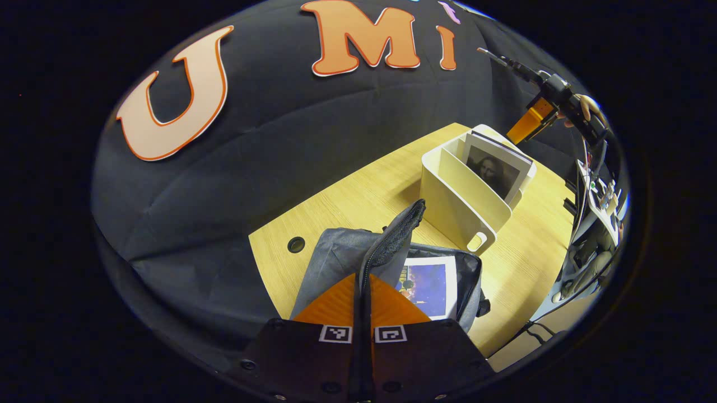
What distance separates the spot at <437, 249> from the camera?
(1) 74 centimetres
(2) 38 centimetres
2

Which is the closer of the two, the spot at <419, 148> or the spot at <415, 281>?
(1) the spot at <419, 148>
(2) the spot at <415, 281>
2

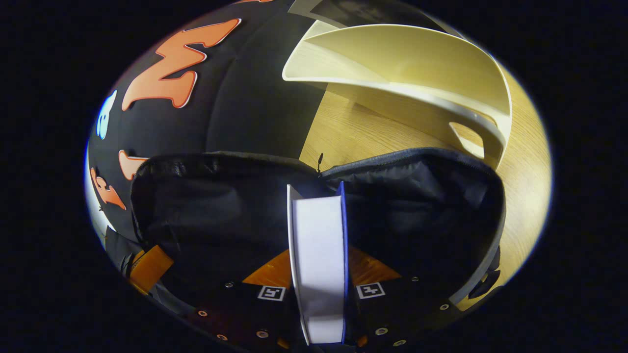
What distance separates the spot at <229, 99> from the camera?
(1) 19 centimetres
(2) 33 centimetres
2

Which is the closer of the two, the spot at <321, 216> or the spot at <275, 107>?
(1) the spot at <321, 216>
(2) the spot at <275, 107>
1

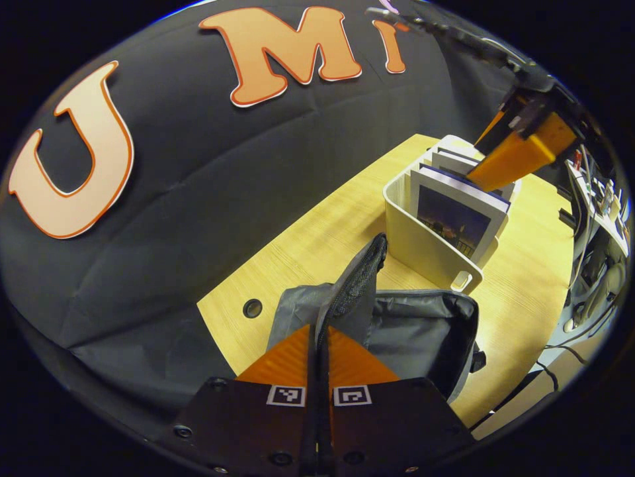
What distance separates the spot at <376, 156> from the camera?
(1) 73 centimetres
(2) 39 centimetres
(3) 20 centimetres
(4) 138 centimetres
1

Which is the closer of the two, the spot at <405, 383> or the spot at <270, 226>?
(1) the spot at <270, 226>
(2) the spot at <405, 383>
2

